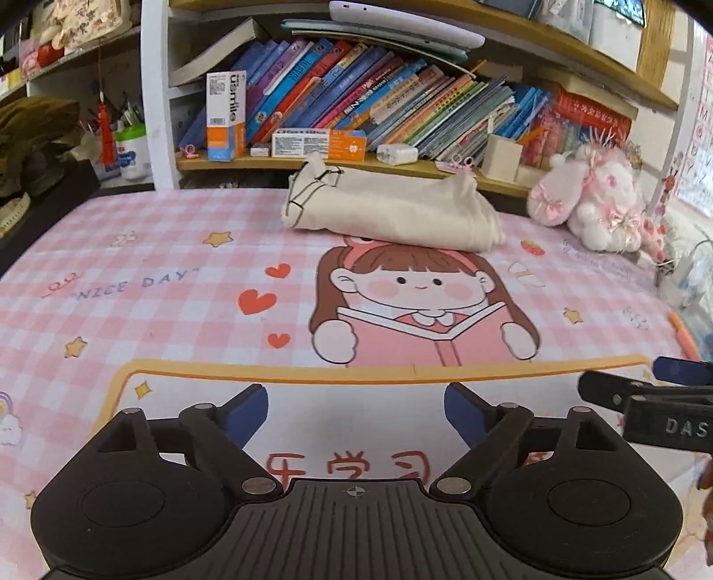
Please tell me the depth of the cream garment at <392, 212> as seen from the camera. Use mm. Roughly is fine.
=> 348 mm.
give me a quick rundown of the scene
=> A desk is covered with a pink and white checked mat showing a cartoon girl reading, and a folded cream cloth lies across it. Behind it is a shelf with a row of leaning books and some small boxes, and a pink and white plush sits on the right. The black gripper is in the foreground.
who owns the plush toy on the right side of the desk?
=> The photo can't tell me who owns the plush toy.
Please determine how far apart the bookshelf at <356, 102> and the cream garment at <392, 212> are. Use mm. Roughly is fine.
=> 254 mm.
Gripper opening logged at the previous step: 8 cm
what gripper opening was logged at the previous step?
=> 8 cm
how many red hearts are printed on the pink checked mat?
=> There are three red hearts on the mat.
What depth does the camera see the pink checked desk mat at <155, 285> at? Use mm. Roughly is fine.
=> 281 mm.
